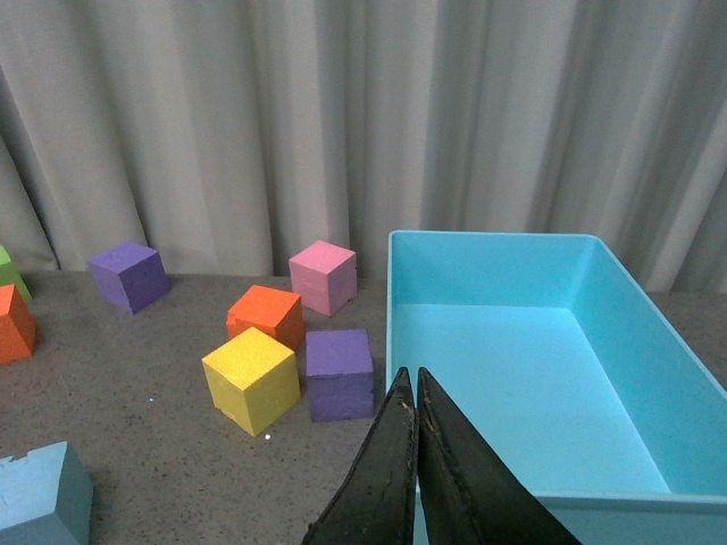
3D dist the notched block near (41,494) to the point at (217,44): 445 mm
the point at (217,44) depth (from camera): 489 mm
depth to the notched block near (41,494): 295 mm
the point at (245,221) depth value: 600 mm
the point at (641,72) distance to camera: 511 mm
